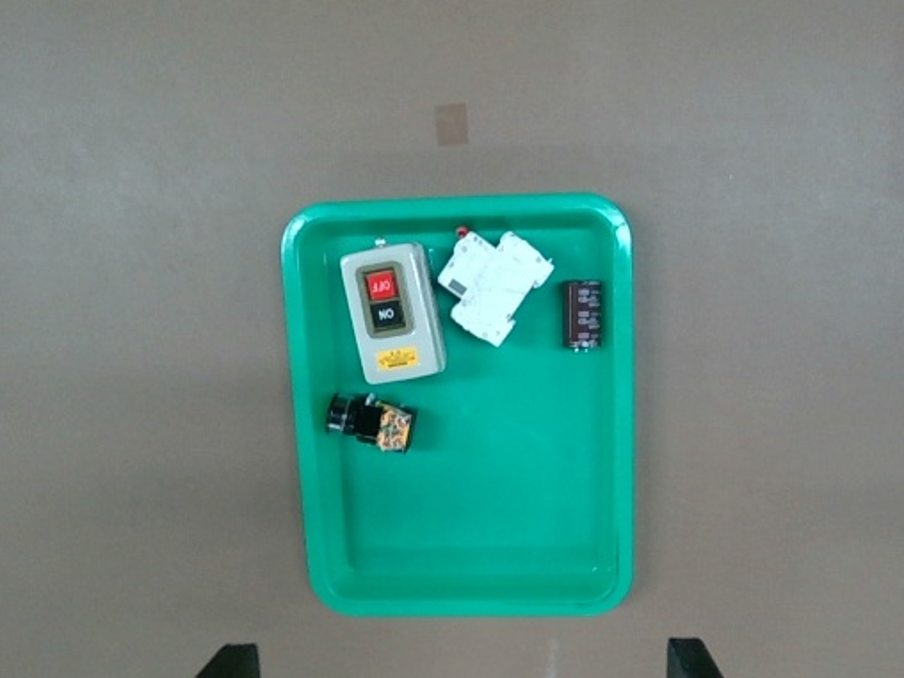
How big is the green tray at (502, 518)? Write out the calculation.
Physical size ≈ 32.9 cm
Edge pixels: (457, 198), (457, 614)
Size in pixels = 614 - 198 = 416 px
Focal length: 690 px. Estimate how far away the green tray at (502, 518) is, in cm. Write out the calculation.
Distance = focal length * physical size / size in pixels = 690 * 32.9 / 416 = 54.6 cm
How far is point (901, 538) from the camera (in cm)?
55.9
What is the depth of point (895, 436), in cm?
54.4
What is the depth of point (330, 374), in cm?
55.0
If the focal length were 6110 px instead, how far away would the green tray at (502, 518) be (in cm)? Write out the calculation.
Distance = focal length * physical size / size in pixels = 6110 * 32.9 / 416 = 483.2 cm
